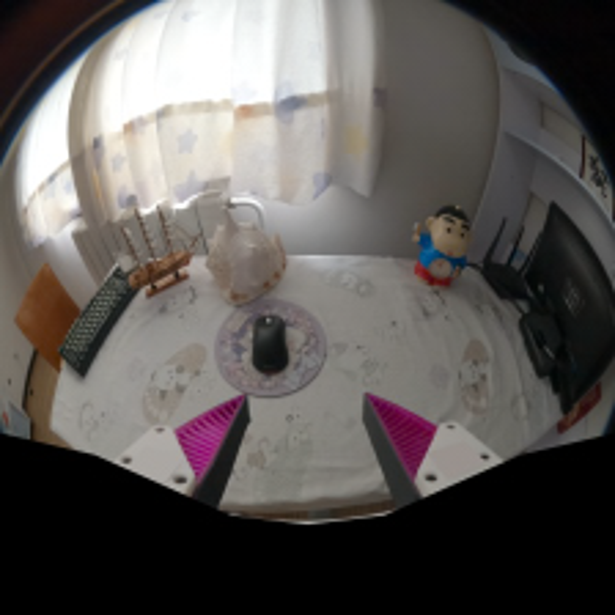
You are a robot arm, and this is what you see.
(1) The cartoon figurine is where the round patterned plate near (306, 341) has to end up. Which way does it move, left or right?
A: left
B: right
Solution: B
(2) If the fingers spread to 18 inches, is the round patterned plate near (306, 341) too wide for them?
A: Yes
B: No
Solution: B
(3) To place the black computer mouse at the cartoon figurine, would a person move it down or up in the picture?
A: down
B: up
Solution: B
(4) In the image, is the round patterned plate near (306, 341) up or down from the cartoon figurine?
A: down
B: up
Solution: A
(5) quick one: does the black computer mouse move right or left to get to the cartoon figurine?
A: left
B: right
Solution: B
